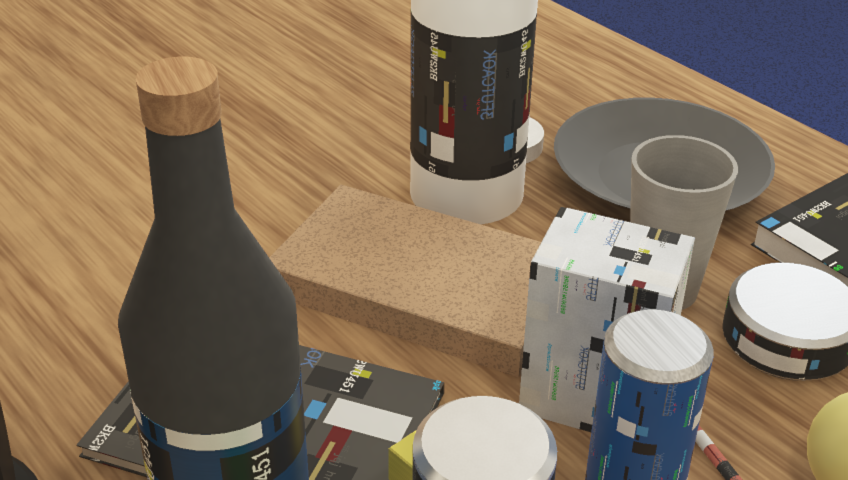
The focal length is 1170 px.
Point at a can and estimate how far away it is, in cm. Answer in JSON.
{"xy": [788, 321], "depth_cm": 73.5}
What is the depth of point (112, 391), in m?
0.73
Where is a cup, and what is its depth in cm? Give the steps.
Position in the image: (683, 205)
Opposite edges: (631, 204), (717, 232)
Apparent size = sqrt((717 - 631)**2 + (232 - 204)**2) = 90 px
Actual size ~ 5.8 cm
Distance from the camera = focal length * actual size / apparent size = 1170 * 5.8 / 90 = 75.4 cm
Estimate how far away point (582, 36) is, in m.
1.12
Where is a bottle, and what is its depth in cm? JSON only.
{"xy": [206, 305], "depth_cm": 46.8}
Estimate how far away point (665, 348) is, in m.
0.57
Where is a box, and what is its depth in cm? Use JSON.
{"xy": [413, 275], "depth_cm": 78.3}
